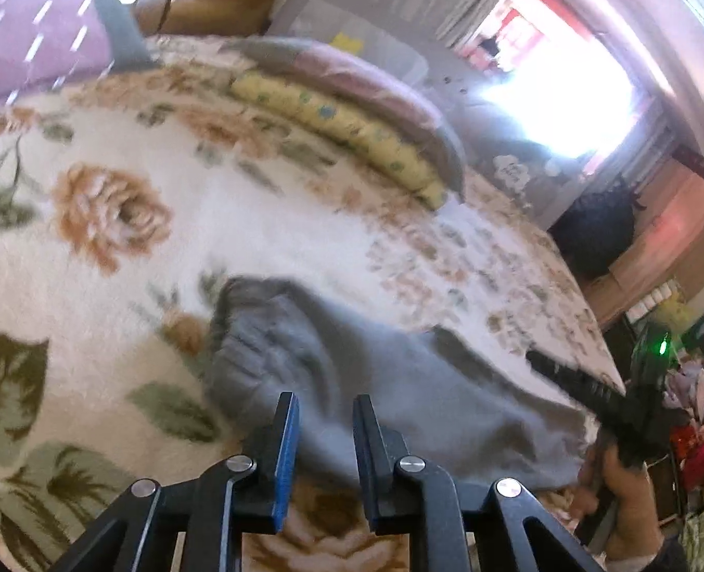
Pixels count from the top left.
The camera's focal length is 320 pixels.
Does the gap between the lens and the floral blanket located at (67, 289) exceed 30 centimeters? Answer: no
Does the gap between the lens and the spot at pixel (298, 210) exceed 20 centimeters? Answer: yes
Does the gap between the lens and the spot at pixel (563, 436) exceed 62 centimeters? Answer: no
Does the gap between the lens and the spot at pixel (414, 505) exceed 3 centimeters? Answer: yes
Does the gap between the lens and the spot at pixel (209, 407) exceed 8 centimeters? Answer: yes
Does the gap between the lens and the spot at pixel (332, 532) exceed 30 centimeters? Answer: no
